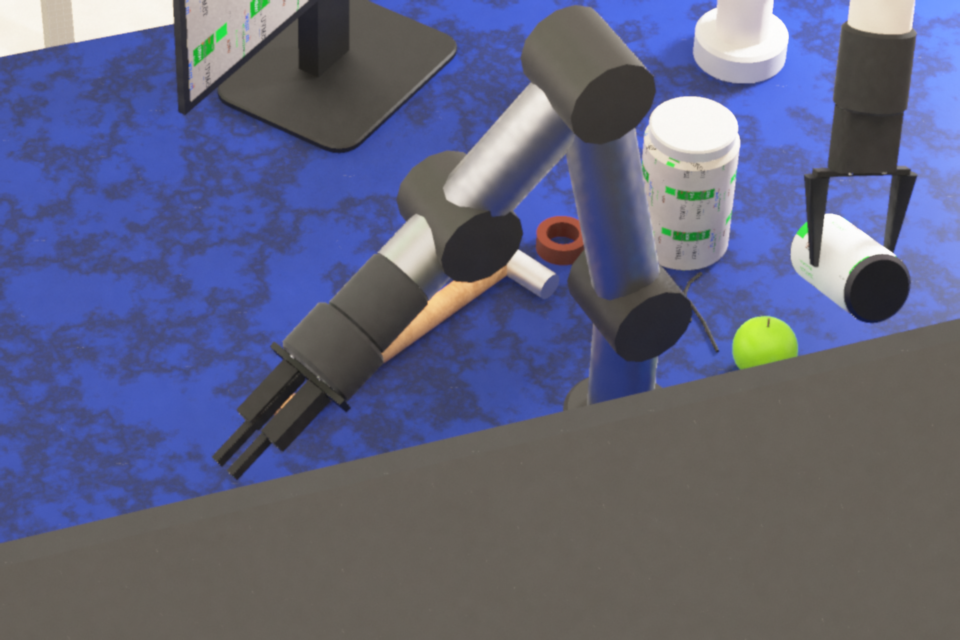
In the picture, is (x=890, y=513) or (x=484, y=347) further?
(x=484, y=347)

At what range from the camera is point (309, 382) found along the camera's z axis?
243.9 cm

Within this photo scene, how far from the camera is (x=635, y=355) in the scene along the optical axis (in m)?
2.535

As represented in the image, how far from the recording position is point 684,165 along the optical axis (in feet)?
8.974

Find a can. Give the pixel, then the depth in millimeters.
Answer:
(853, 271), 2618 millimeters

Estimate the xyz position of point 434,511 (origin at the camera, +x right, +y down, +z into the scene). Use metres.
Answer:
(-0.031, 0.129, 1.993)

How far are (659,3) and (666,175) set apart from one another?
434 mm

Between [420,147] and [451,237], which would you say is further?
[420,147]

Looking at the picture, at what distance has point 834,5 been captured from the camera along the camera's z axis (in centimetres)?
313.9

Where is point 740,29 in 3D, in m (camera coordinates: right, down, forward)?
(0.266, -0.296, 3.010)

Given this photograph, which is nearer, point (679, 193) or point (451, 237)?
point (451, 237)

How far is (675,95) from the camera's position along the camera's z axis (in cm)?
302.1

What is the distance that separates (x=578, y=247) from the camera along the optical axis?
2.820 meters

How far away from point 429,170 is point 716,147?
0.371 meters

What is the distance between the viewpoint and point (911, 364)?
6.768 feet

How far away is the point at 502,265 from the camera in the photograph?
2480 millimetres

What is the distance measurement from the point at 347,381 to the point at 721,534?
433mm

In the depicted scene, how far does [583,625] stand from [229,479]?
22.36 inches
